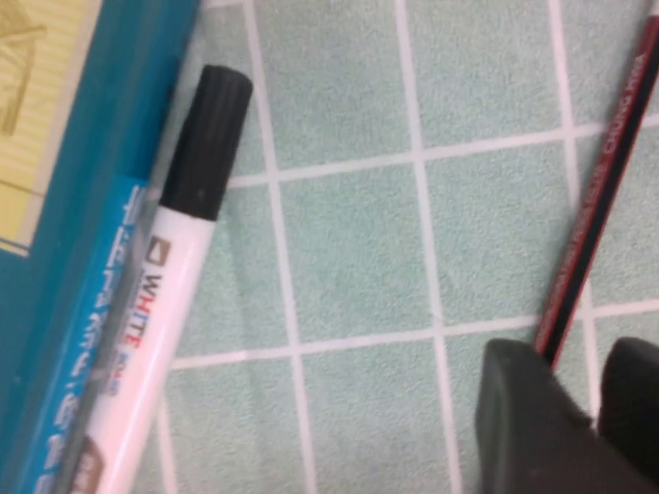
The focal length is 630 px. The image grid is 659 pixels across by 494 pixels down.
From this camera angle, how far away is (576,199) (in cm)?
16.9

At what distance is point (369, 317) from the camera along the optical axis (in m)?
0.17

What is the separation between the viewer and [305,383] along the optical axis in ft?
0.58

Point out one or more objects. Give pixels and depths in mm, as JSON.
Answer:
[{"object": "pen", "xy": [597, 213], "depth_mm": 165}]

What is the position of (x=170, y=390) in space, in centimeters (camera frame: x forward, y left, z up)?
(17.8, 4.5, -4.1)

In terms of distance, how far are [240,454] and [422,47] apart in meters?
0.12

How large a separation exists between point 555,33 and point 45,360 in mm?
155

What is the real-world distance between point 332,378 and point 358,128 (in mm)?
69

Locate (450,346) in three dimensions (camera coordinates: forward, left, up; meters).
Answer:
(0.173, -0.033, -0.027)

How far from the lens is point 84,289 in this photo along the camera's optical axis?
15.7 centimetres

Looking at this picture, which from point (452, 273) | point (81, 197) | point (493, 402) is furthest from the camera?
point (452, 273)

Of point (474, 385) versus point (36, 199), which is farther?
point (474, 385)

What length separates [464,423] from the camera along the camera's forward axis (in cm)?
17.4

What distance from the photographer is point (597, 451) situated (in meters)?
0.07

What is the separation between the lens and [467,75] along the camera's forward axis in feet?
0.55

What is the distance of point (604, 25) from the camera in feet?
0.54

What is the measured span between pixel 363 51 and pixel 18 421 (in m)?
0.13
